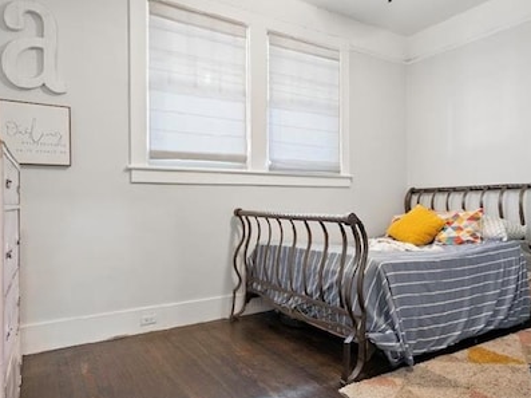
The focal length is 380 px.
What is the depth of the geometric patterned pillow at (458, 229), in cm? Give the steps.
Edges: (434, 240), (481, 237)
True span ≈ 36.4 cm
Apparent span = sqrt((481 - 434)^2 + (240 - 237)^2) = 47 px
Distance = focal length * true span / apparent span = 380 * 36.4 / 47 = 294.3 cm
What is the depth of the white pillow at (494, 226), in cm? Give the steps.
Edges: (480, 228), (506, 228)
True span ≈ 19.4 cm
Apparent span = 506 - 480 = 26 px
Distance = focal length * true span / apparent span = 380 * 19.4 / 26 = 283.5 cm
